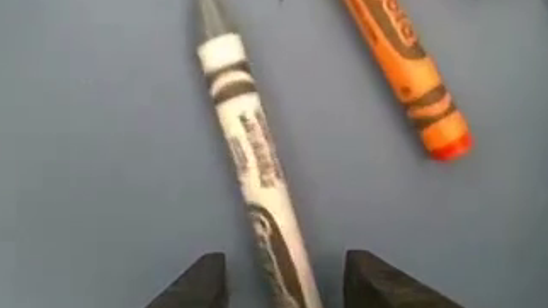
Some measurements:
- Relative to the gripper, how far over to the left or right is the grey crayon located at <269, 237>? Tell me briefly.
- Should be 3 mm to the left.
- As viewed from the wrist camera, by how much is the grey crayon located at <269, 237> above or below the gripper's line? Tell me briefly.
- You need 11 mm up.
